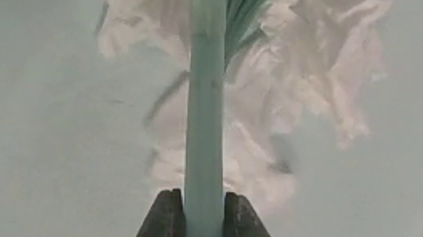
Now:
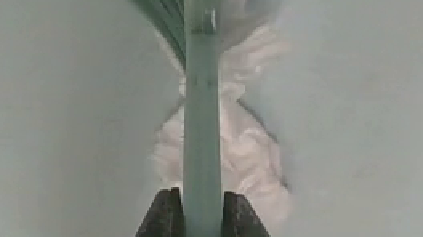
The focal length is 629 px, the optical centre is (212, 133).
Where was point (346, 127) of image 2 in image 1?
[414, 158]
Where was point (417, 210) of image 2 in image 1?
out of view
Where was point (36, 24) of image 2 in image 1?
[176, 25]
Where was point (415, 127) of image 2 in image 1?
out of view
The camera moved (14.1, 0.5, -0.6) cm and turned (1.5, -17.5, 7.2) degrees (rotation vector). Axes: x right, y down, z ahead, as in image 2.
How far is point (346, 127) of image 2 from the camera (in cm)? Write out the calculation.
Same point in image 1: (414, 158)
Lens distortion: small
Corrected for the turn = (414, 158) rotated by (-1.5, 17.5, -7.2) degrees = (660, 137)
Parallax in x = 660 - 346 = 314 px
Pixels from centre = 660 - 212 = 448 px
Depth = (focal length × move right - pixels from centre × move ahead) / parallax = (629 × 14.1 - 448 × (-0.6)) / 314 = (8868.9 - (-268.8)) / 314 = 9137.7 / 314 = 29.1 cm
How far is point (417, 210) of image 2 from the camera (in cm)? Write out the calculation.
Same point in image 1: out of view, so can't triangulate
Estimated depth ≈ 30.2 cm
